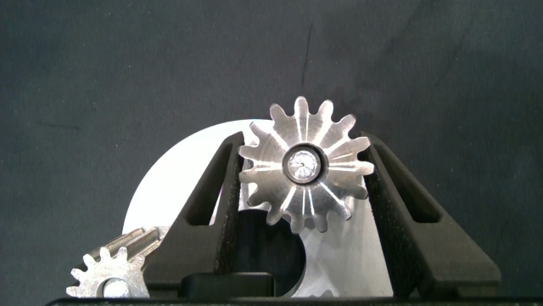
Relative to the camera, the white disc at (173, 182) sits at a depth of 0.132 meters.
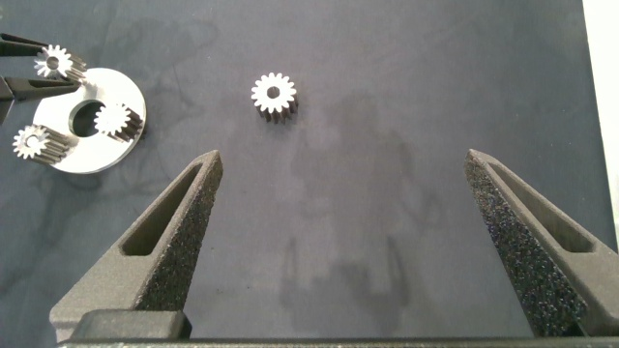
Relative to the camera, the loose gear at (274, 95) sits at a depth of 0.368 meters.
